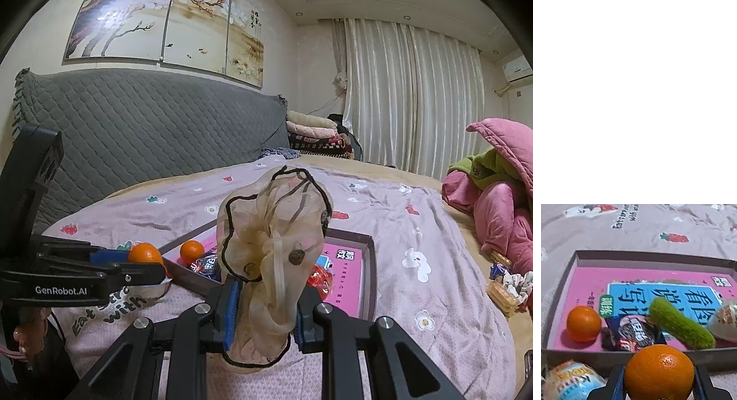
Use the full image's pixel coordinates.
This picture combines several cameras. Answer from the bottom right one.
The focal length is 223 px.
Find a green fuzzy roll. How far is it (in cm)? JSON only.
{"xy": [680, 327], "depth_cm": 20.2}
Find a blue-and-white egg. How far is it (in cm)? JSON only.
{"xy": [570, 387], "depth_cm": 14.1}
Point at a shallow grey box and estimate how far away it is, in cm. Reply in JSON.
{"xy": [617, 359], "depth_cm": 19.4}
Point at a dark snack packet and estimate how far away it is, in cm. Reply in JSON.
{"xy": [634, 336], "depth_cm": 21.3}
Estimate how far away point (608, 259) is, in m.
0.369
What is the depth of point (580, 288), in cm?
31.2
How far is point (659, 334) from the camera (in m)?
0.221
